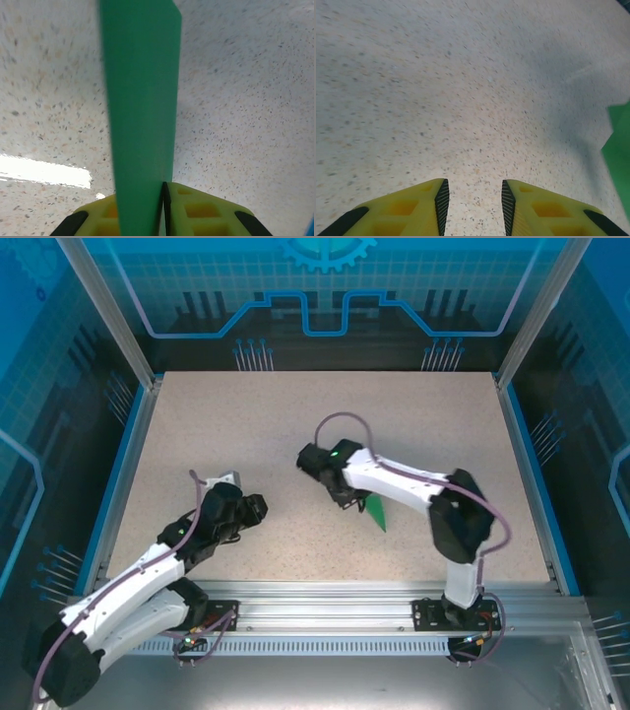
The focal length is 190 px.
[request] What direction, left or right, puts the gripper in line with the paper at [619, 147]?
[reply] right
[request] How much does the wrist need to advance for the fingertips to be even with the paper at [619, 147]? [millimetres]
[reply] roughly 146 millimeters
